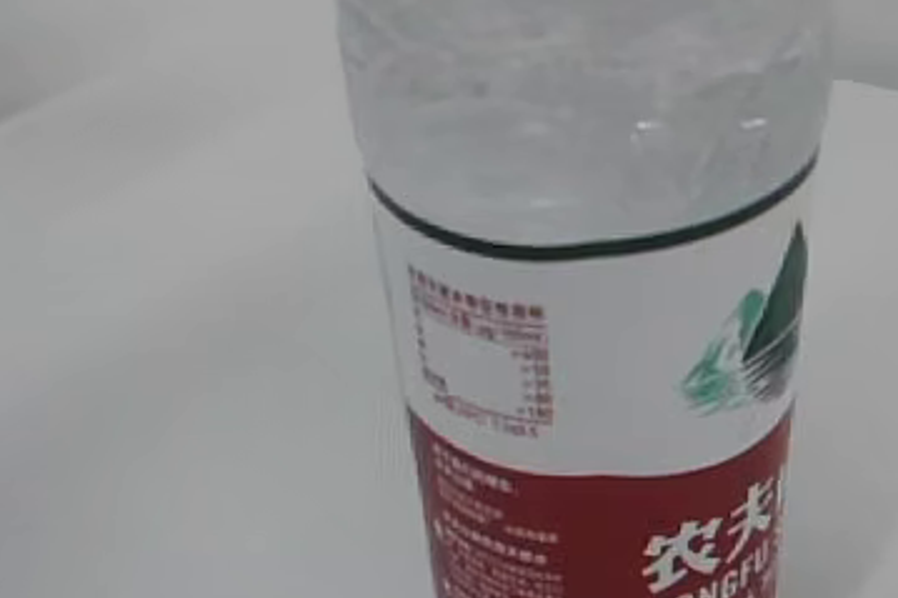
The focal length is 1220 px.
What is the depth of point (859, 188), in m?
0.41
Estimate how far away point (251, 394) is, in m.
0.34
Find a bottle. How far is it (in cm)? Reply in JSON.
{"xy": [596, 394], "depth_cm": 16.0}
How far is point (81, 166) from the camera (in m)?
0.46
